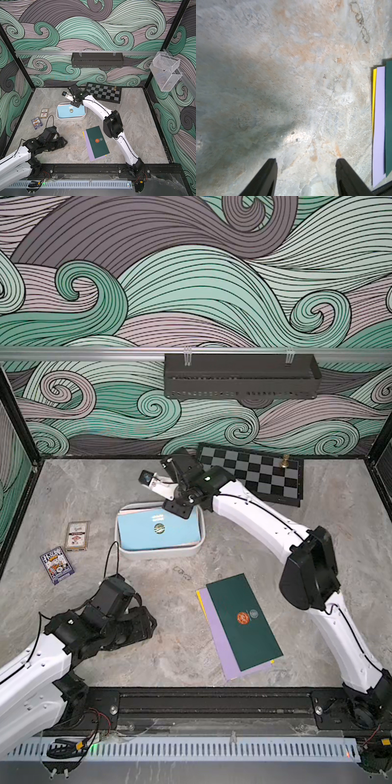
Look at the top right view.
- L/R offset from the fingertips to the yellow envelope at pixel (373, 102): 11.6 cm right
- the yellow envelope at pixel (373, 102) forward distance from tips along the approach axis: 10.5 cm
